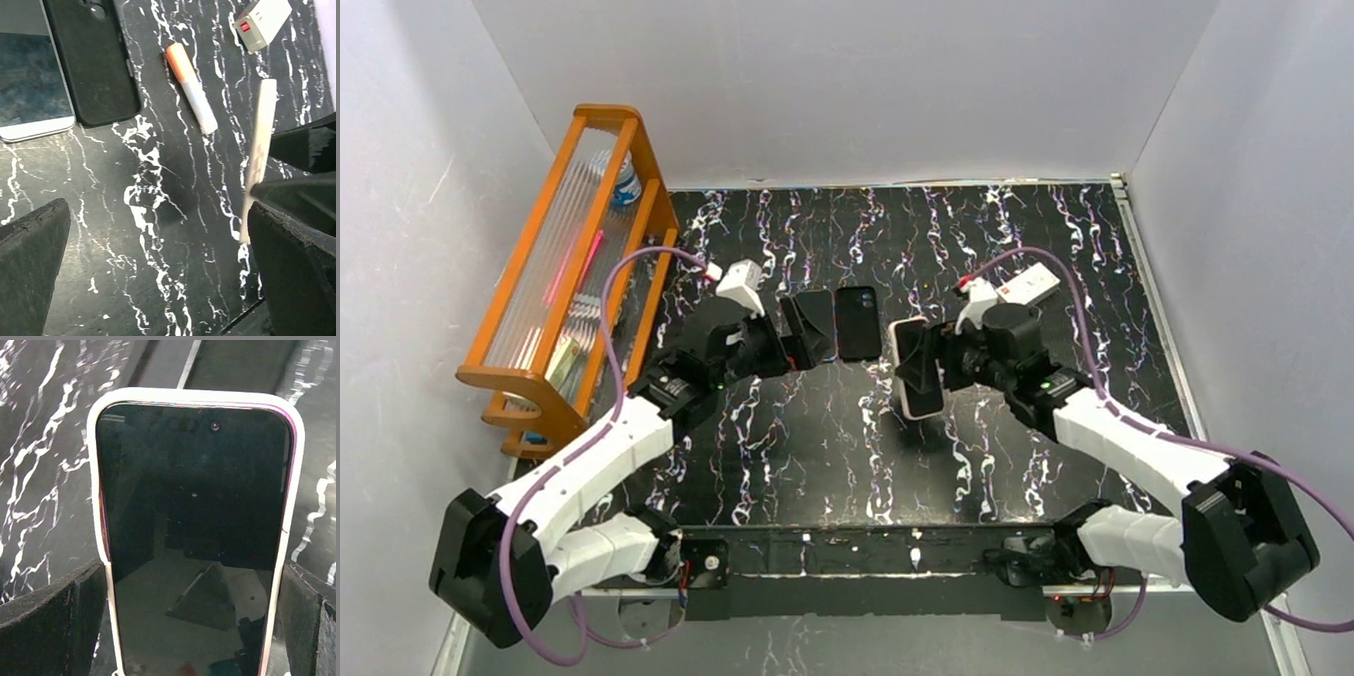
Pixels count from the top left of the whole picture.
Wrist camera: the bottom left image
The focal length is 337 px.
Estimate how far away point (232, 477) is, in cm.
12.0
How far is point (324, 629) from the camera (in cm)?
8.8
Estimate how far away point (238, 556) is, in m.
0.133
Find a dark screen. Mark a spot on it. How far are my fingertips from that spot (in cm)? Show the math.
Where the fingertips would meet: pixel (192, 566), depth ≈ 14.9 cm
Dark screen: pixel (191, 539), depth ≈ 13.2 cm
Forward = object depth - fingertip depth = 13.2 - 14.9 = -1.7 cm
Right of the fingertips ≈ 0.0 cm
Down from the fingertips ≈ -1.3 cm
Total distance = sqrt(forward^2 + right^2 + down^2) = sqrt((-1.7)^2 + 0.0^2 + (-1.3)^2) = 2.1 cm
